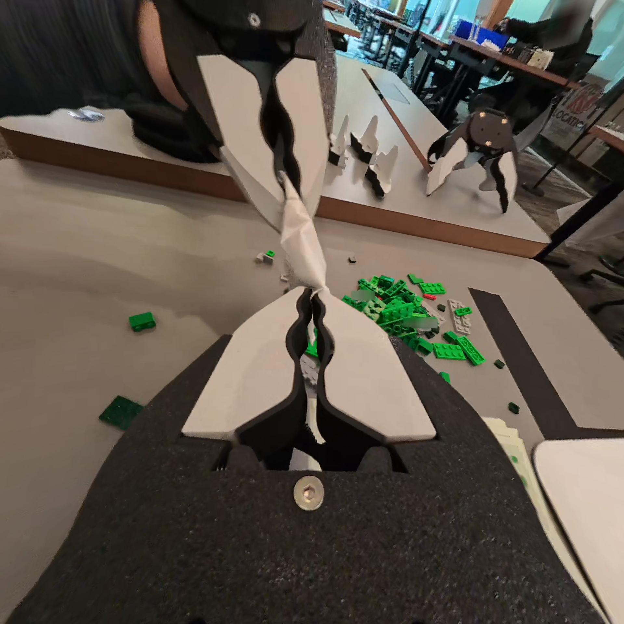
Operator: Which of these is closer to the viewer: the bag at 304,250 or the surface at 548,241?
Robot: The bag at 304,250
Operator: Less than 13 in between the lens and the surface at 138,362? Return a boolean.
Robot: True
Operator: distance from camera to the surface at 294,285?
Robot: 144 mm
